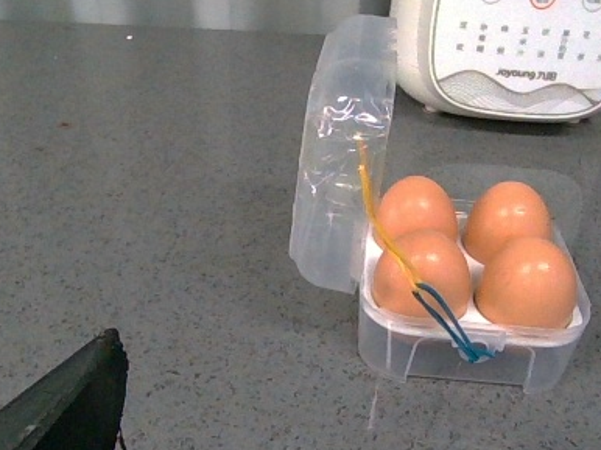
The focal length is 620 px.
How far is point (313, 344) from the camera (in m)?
0.29
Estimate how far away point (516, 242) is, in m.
0.27
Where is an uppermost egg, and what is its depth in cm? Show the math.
Pixel: (508, 212)
Edges: (464, 234), (544, 203)
Size in pixels = sqrt((544 - 464)^2 + (234 - 203)^2) = 86 px
True size: about 4.0 cm
Depth = focal length * true size / size in pixels = 620 * 4.0 / 86 = 28.8 cm
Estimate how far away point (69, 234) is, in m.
0.36
